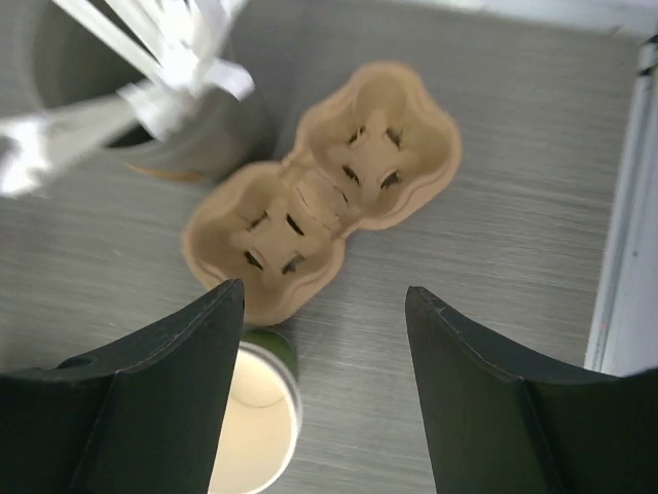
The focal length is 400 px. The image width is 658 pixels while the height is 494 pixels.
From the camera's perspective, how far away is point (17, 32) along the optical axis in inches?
14.22

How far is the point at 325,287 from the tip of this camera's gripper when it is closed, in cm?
20.5

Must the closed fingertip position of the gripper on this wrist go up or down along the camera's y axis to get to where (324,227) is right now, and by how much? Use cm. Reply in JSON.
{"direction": "up", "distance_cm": 3.1}

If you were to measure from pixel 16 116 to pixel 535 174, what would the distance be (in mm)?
467

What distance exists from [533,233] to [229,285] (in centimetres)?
30.4

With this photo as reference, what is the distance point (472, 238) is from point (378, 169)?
106 millimetres

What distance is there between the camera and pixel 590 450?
5.0 centimetres

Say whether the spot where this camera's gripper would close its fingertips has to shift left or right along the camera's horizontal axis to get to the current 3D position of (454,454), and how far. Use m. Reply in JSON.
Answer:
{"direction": "right", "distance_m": 0.031}

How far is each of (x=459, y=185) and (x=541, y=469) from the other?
12.42 inches

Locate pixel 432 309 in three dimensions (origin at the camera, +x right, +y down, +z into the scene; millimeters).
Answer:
(29, 18, 115)

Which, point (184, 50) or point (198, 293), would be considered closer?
point (184, 50)

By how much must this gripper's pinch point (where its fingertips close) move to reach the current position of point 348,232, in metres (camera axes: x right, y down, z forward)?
(0.015, -0.028, 0.138)

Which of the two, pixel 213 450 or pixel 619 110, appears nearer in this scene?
pixel 213 450

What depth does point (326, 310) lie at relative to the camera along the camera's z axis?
0.353m

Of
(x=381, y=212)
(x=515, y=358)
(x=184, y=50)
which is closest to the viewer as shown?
(x=515, y=358)

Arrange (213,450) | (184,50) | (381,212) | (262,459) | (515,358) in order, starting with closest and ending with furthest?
(515,358) < (213,450) < (184,50) < (262,459) < (381,212)

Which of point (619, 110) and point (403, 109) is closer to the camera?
point (403, 109)

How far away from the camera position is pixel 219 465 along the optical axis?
9.33 inches

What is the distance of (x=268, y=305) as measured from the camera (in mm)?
295

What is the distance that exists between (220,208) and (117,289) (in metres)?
0.140

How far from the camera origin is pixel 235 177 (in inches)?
11.60

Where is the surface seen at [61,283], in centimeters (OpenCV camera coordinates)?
(-24.2, 3.3, 35.8)

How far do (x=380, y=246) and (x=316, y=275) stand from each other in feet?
0.287

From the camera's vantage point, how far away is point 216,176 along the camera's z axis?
30.6 cm

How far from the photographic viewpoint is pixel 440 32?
355mm

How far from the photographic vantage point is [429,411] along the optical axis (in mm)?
115

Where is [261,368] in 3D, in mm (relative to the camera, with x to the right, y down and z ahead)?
(-39, 70, 230)
